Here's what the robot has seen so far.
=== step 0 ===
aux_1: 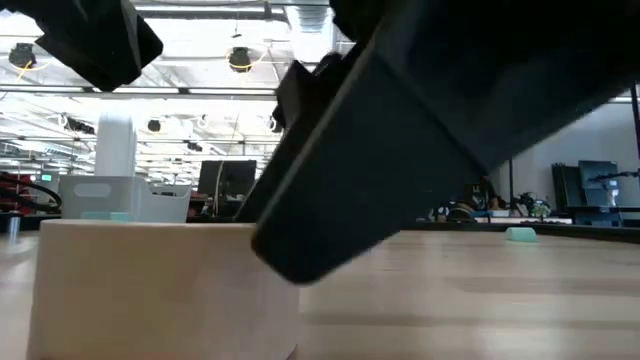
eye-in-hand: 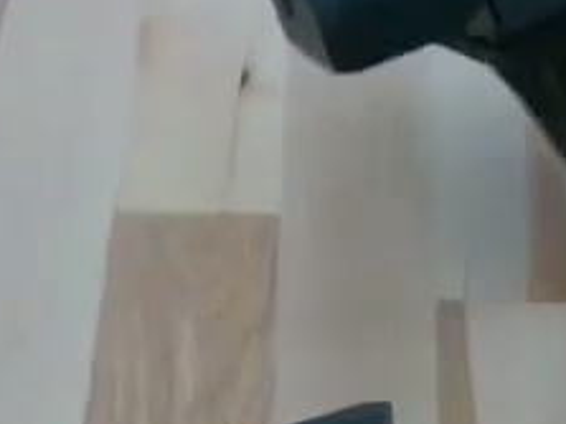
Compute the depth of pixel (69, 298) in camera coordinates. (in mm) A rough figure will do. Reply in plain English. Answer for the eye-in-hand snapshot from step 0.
232 mm.
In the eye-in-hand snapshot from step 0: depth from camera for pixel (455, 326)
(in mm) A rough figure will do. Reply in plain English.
Looks like 225 mm.
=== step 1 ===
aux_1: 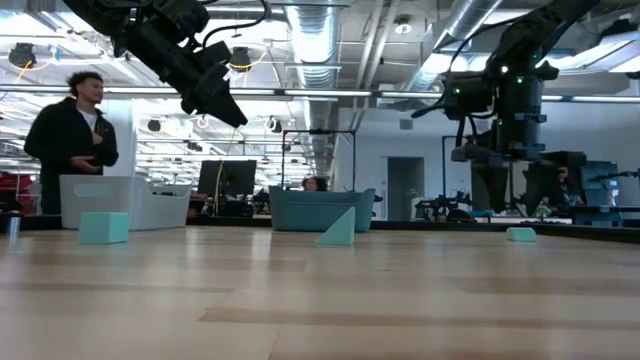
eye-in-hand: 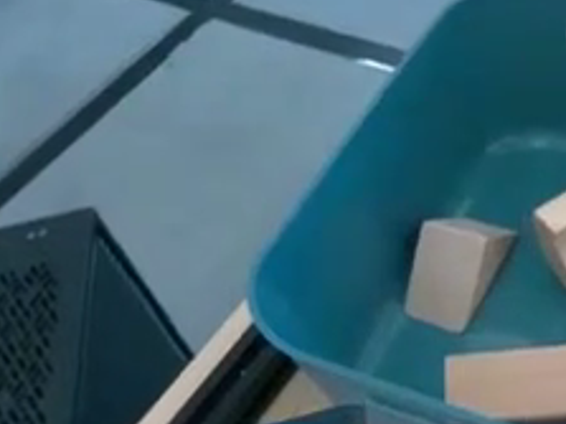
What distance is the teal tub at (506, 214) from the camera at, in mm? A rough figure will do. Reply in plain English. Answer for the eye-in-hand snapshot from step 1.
It's 372 mm away.
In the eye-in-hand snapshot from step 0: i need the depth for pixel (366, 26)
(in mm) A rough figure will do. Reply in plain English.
Pixel (366, 26) sits about 161 mm away.
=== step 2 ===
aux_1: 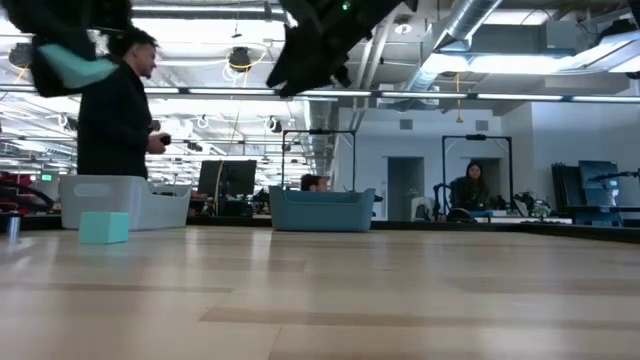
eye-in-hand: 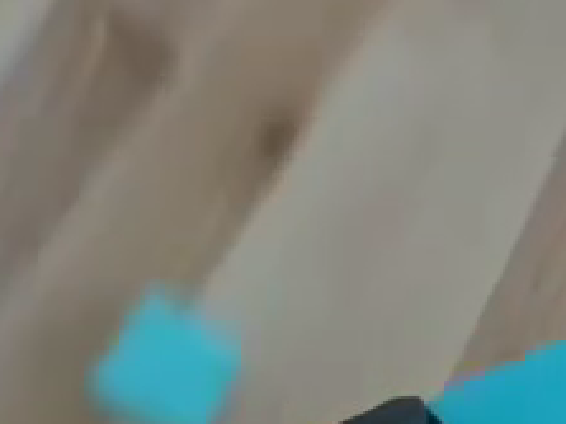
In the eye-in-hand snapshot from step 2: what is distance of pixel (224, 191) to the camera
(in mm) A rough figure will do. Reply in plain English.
Somewhere near 269 mm.
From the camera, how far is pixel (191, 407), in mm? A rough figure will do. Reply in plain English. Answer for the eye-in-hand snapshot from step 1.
Approximately 335 mm.
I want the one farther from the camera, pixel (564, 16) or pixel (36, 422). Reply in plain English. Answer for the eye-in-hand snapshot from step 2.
Pixel (564, 16) is deeper.
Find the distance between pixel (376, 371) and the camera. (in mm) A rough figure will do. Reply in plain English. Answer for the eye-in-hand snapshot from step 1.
Somewhere near 333 mm.
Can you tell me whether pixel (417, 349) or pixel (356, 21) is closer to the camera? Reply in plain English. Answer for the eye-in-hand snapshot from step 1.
pixel (417, 349)
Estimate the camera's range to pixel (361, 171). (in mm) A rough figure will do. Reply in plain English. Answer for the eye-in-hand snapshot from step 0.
I'd estimate 252 mm.
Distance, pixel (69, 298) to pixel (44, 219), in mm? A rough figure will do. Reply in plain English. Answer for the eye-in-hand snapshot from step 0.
It comes to 26 mm.
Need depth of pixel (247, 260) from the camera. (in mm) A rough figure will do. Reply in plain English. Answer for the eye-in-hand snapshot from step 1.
About 1552 mm.
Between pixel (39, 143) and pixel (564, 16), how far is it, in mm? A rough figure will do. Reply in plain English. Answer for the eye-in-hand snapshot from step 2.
The distance is about 214 mm.
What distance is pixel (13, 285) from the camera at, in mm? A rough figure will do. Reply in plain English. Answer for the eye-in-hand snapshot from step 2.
It's about 242 mm away.
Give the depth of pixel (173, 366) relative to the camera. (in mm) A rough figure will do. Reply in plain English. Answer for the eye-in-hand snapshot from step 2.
Roughly 221 mm from the viewpoint.
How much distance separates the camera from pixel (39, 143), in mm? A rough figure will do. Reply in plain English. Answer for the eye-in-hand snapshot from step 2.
It's 255 mm away.
